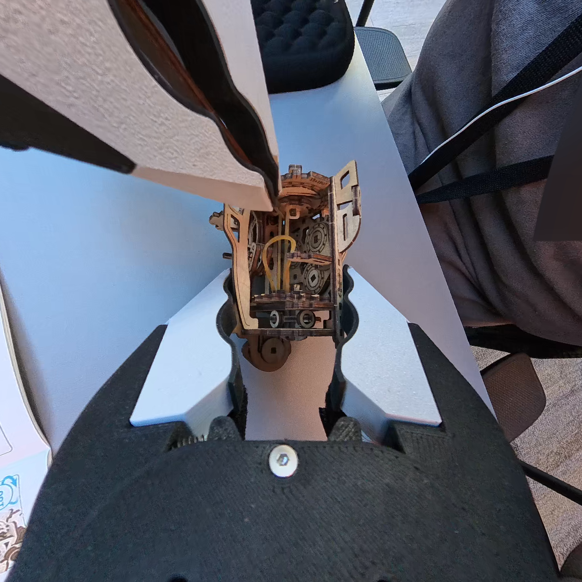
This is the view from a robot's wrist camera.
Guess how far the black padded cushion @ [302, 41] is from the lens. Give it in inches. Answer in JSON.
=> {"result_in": 7.3}
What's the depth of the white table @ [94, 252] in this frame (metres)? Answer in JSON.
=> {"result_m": 0.156}
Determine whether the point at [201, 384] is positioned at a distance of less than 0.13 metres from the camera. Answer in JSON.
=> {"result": true}
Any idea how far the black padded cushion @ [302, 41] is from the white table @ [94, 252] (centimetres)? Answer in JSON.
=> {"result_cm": 21.5}
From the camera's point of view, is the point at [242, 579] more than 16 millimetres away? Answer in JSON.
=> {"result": true}
